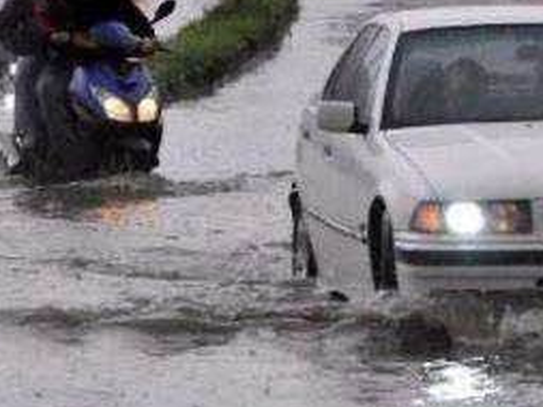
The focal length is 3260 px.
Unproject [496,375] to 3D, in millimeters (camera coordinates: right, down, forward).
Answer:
(797, 611, 11555)

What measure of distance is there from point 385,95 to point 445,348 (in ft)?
5.25

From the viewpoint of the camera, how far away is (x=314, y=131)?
14.1m

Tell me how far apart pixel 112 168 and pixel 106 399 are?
25.1ft

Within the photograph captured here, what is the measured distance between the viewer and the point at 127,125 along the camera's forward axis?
61.5 ft

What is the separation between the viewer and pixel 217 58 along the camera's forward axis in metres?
28.2

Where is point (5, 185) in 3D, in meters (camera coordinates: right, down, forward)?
(-1.58, -0.11, 19.40)

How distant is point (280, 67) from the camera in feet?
98.4

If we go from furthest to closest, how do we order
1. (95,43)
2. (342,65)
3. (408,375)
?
1. (95,43)
2. (342,65)
3. (408,375)

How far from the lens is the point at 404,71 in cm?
1346

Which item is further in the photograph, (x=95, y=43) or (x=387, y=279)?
(x=95, y=43)

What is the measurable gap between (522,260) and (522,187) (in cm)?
28

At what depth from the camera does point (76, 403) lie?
36.6ft

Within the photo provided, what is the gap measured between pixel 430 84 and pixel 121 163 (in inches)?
225

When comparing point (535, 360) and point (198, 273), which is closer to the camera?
point (535, 360)

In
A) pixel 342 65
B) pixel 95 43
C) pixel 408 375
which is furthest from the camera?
pixel 95 43

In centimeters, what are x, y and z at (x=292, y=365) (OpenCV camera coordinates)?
(8, 60, 1209)

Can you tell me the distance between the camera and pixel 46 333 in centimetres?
1297

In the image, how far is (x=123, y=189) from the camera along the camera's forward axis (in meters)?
18.6

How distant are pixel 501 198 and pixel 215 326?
5.28 feet

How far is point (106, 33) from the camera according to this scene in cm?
1879

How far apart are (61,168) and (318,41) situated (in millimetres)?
15053
